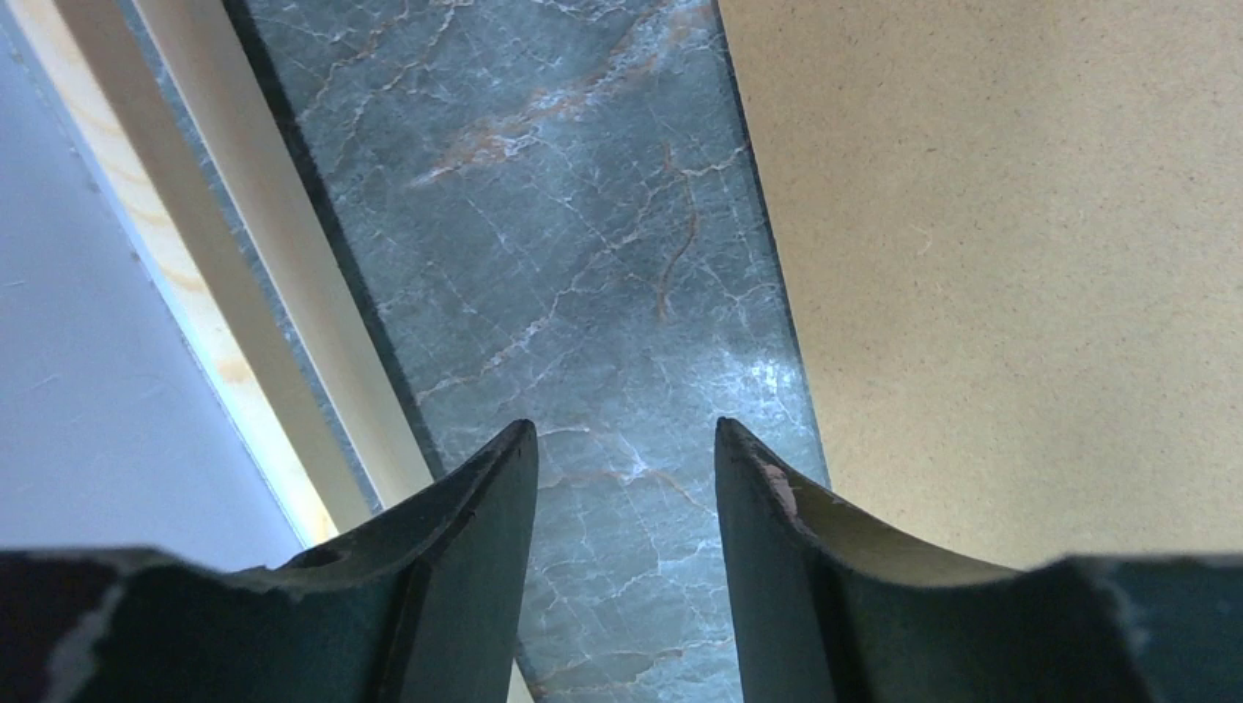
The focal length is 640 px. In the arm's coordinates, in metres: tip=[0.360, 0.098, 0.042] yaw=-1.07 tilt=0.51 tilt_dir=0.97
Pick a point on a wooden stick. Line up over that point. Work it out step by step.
Wooden stick: at (79, 35)
Where the gripper would land: (651, 375)
Error right in the picture ≈ -0.104 m
Error up in the picture ≈ 0.085 m
Picture right, in the arm's axes = (cos(yaw), sin(yaw)) = (cos(-1.07), sin(-1.07)) = (0.480, -0.877)
Picture up, in the arm's axes = (-sin(yaw), cos(yaw)) = (0.877, 0.480)
Move = error right × picture right + error up × picture up = -0.104 × (0.480, -0.877) + 0.085 × (0.877, 0.480) = (0.025, 0.132) m
Target = tip + move = (0.360, 0.098) + (0.025, 0.132) = (0.385, 0.230) m
Distance to move = √(0.025² + 0.132²) = 0.134 m
Lined up before moving (within 0.02 m)? 0.134 ≥ 0.02, so no
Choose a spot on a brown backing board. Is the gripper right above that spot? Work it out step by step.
Brown backing board: at (998, 139)
Where the gripper would land: (651, 375)
Error right in the picture ≈ 0.075 m
Error up in the picture ≈ 0.065 m
Picture right, in the arm's axes = (cos(yaw), sin(yaw)) = (cos(-1.07), sin(-1.07)) = (0.480, -0.877)
Picture up, in the arm's axes = (-sin(yaw), cos(yaw)) = (0.877, 0.480)
Move = error right × picture right + error up × picture up = 0.075 × (0.480, -0.877) + 0.065 × (0.877, 0.480) = (0.093, -0.035) m
Target = tip + move = (0.360, 0.098) + (0.093, -0.035) = (0.453, 0.063) m
Distance to move = √(0.093² + (-0.035)²) = 0.099 m
Lined up (within 0.02 m)? 0.099 ≥ 0.02, so no
